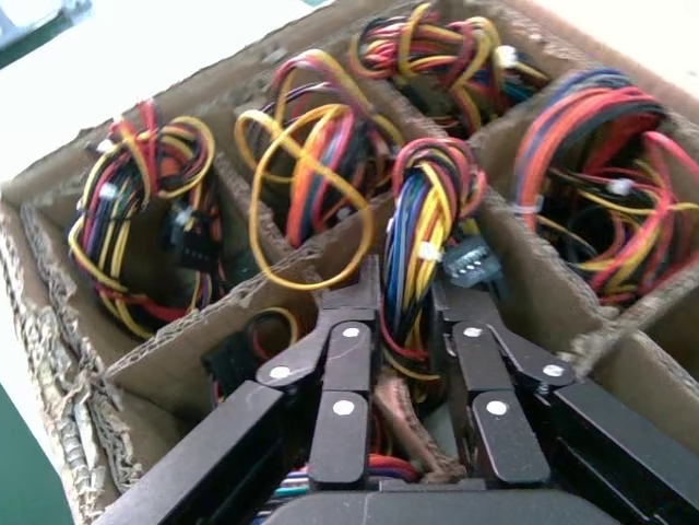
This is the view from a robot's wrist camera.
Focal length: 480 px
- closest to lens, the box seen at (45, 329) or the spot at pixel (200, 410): The box seen at (45, 329)
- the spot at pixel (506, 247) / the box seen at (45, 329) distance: 17 centimetres
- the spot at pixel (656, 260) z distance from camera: 18 centimetres
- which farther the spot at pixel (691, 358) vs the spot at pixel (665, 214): The spot at pixel (691, 358)
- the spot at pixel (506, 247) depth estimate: 19 centimetres
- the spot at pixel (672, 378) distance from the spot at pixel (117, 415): 18 centimetres
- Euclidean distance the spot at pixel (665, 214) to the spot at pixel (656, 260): 2 centimetres
